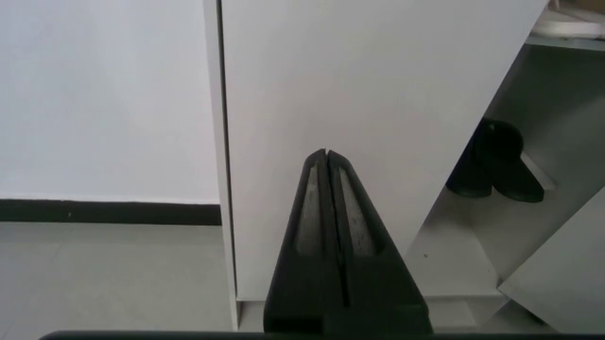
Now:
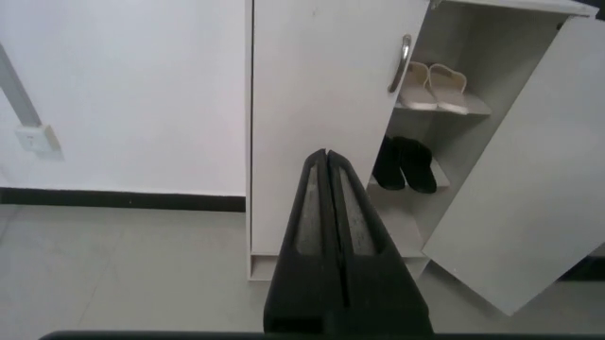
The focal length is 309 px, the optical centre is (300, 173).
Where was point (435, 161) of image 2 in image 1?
[524, 152]
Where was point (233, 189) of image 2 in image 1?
[209, 194]
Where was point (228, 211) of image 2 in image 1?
[206, 224]
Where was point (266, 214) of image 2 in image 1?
[252, 241]
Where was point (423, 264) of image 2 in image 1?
[496, 306]
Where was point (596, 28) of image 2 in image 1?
out of view
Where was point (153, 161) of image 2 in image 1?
[91, 153]
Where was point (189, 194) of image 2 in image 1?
[150, 201]
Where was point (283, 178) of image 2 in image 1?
[282, 172]
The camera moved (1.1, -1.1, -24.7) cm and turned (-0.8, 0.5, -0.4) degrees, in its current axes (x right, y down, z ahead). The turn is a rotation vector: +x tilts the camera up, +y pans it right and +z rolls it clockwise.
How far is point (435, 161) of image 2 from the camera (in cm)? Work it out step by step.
Same point in image 1: (524, 152)
Lens distortion: small
Without the rotation = (524, 152) rotated by (0.8, -0.5, 0.4) degrees = (520, 149)
Shift in x = 520 − 435 = 85 px
Pixels from centre = 520 − 300 = 220 px
Depth = (focal length × move right − pixels from centre × move ahead) / shift = (309 × 1.1 − 220 × (-24.7)) / 85 = (339.9 − (-5434)) / 85 = 5773.9 / 85 = 67.9 cm
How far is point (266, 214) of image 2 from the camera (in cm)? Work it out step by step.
Same point in image 1: (252, 241)
Lens distortion: small
Without the rotation = (252, 241) rotated by (0.8, -0.5, 0.4) degrees = (249, 236)
Shift in y = 236 − 214 = 22 px
Pixels from centre = 236 − 173 = 63 px
Depth = (focal length × move down − pixels from centre × move ahead) / shift = (309 × (-1.1) − 63 × (-24.7)) / 22 = (-339.9 − (-1556.1)) / 22 = 1216.2 / 22 = 55.3 cm
